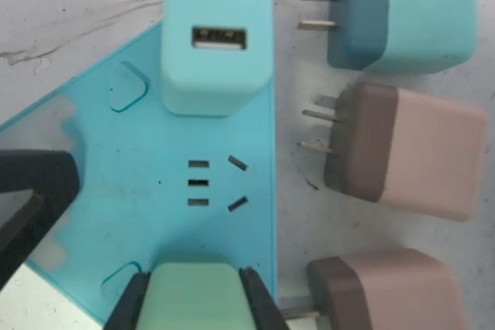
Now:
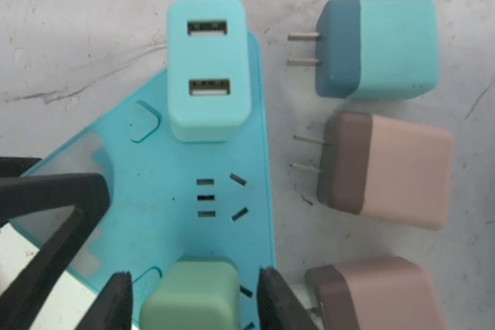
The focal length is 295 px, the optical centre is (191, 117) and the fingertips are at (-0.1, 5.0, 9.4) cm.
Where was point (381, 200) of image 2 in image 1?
[403, 186]
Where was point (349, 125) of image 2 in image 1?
[372, 98]
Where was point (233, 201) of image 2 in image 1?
[231, 187]
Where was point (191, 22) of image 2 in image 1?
out of view
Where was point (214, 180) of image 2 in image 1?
[209, 162]
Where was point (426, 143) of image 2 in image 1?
[459, 122]
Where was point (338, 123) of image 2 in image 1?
[358, 96]
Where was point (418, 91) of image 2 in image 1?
[449, 62]
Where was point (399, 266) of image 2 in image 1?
[418, 260]
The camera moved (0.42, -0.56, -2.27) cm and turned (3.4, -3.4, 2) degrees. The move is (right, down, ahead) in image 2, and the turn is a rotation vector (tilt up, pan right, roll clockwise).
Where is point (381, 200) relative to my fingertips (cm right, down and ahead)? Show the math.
Match in image 1: (403, 186)
Lens distortion: small
Without the rotation = (403, 186) rotated by (-3.4, 3.4, -2) degrees = (437, 200)
Parallax in x = 437 − 381 = 56 px
Pixels from centre = 437 − 191 = 246 px
Depth = (focal length × move right − pixels from centre × move ahead) / parallax = (295 × 0.42 − 246 × (-2.27)) / 56 = (123.9 − (-558.42)) / 56 = 682.32 / 56 = 12.2 cm
Right of the camera ≈ 7.9 cm
Down from the camera ≈ 3.2 cm
Offset = (right, down, depth) − fingertips = (7.9, 3.2, 12.2) − (-0.1, 5.0, 9.4) = (8.0, -1.8, 2.8) cm
Between the fingers? no
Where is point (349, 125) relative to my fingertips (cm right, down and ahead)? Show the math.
Match in image 1: (372, 98)
Lens distortion: small
Without the rotation = (372, 98) rotated by (-3.4, 3.4, -2) degrees = (396, 108)
Parallax in x = 396 − 349 = 47 px
Pixels from centre = 396 − 191 = 205 px
Depth = (focal length × move right − pixels from centre × move ahead) / parallax = (295 × 0.42 − 205 × (-2.27)) / 47 = (123.9 − (-465.35)) / 47 = 589.25 / 47 = 12.5 cm
Right of the camera = (x − centre x) × depth / focal length = (349 − 191) × 12.5 / 295 = 6.7 cm
Down from the camera = (y − centre y) × depth / focal length = (125 − 117) × 12.5 / 295 = 0.3 cm
Offset = (right, down, depth) − fingertips = (6.7, 0.3, 12.5) − (-0.1, 5.0, 9.4) = (6.8, -4.7, 3.1) cm
Between the fingers? no
